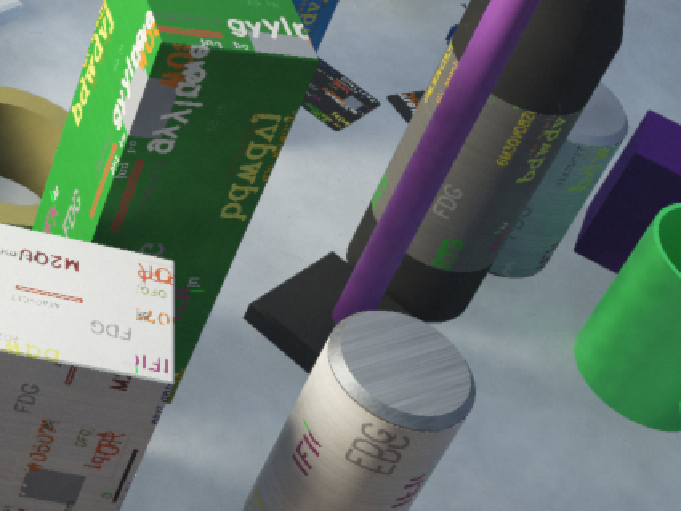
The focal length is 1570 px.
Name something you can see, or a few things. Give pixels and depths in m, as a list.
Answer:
- mug (680, 330): 0.827 m
- box (180, 117): 0.622 m

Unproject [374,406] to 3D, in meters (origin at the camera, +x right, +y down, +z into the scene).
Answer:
(0.013, 0.060, 0.626)

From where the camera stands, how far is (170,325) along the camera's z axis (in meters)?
0.62

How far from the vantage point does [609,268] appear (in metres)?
0.96

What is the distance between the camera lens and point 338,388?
63.2 centimetres

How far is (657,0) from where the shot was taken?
1.25 meters

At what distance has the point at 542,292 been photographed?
36.38 inches

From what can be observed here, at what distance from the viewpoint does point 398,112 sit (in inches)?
39.64

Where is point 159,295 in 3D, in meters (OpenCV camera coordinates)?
(-0.073, 0.016, 0.633)

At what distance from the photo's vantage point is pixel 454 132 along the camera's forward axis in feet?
2.39

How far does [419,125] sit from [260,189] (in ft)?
0.56

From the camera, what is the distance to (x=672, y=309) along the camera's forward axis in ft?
2.70
